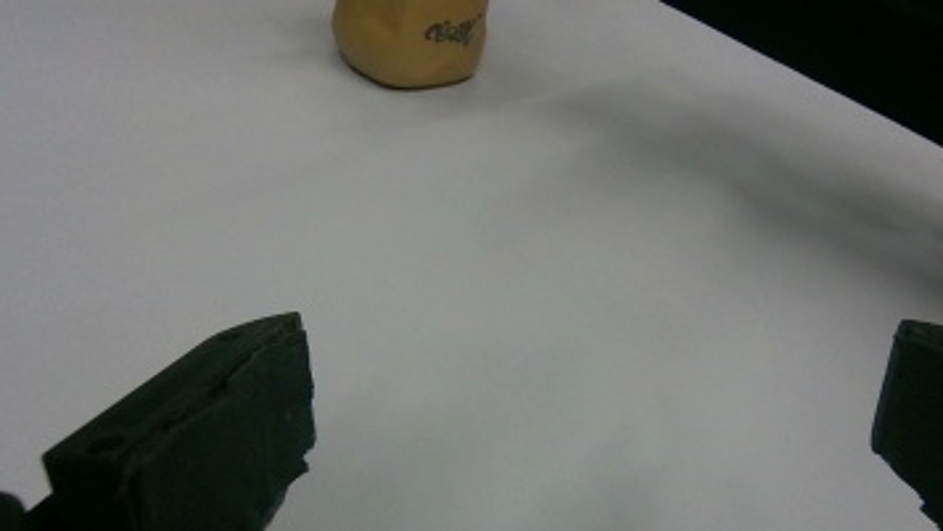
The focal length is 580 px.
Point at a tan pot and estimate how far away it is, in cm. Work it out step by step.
Position in the image: (408, 40)
Edges: (336, 44), (484, 44)
Size in the image = 484 - 336 = 148 px
Real size: about 8.1 cm
Distance from the camera = focal length * real size / size in the image = 580 * 8.1 / 148 = 31.7 cm
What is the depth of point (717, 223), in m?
0.303
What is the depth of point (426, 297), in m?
0.213
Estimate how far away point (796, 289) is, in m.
0.280
